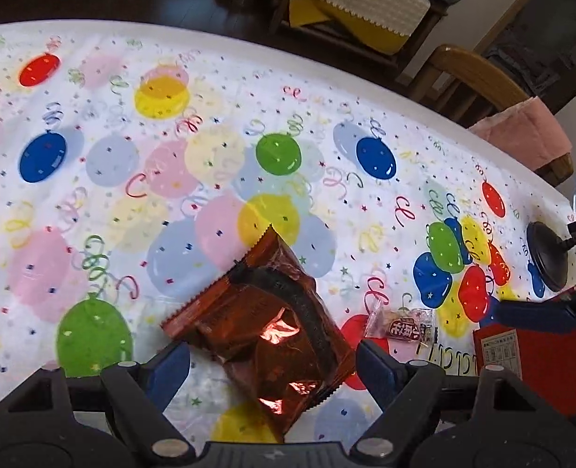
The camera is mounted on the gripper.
Work out whether the spot at (241, 398) or the spot at (465, 221) is the more distant one. Reply in plain English. The spot at (465, 221) is more distant.
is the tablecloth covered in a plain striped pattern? no, it has colorful balloons
What is the depth value of the spot at (251, 12)? Reply in plain English. Somewhere near 1.803 m.
Estimate the distance between the camera and the orange foil snack packet @ (272, 329). Reply in plain English. The camera is 0.155 m from the orange foil snack packet @ (272, 329).
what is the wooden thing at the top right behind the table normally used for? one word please sitting
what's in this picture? a shiny reddish-brown wrapper and a small clear packet sit on a white tablecloth printed with colorful balloons and confetti, with black gripper fingers at the bottom and chairs in the background.
